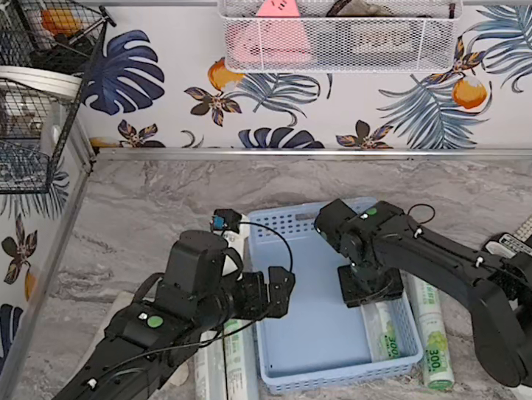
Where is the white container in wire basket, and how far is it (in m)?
(48, 106), 0.819 m
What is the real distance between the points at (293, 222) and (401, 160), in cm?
33.1
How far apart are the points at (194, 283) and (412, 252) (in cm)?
26.8
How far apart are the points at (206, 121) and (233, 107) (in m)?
0.07
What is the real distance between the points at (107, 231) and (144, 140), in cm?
27.1
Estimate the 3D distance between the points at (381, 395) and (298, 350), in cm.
15.5
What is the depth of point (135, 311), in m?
0.58
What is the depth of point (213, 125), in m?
1.23
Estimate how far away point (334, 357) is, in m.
0.92
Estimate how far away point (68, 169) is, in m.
1.22
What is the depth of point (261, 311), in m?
0.71
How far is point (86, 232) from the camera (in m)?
1.10
